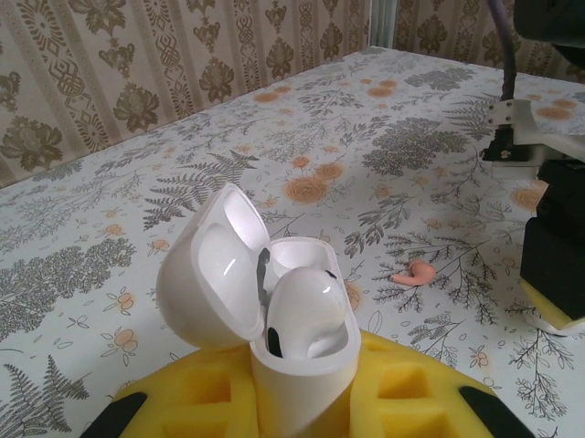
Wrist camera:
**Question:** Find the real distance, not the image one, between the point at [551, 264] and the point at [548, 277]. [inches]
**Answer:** 0.3 inches

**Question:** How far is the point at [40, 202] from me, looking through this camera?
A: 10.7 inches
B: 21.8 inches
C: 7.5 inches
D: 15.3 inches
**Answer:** D

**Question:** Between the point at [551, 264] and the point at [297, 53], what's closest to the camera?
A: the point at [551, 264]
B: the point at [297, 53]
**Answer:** A

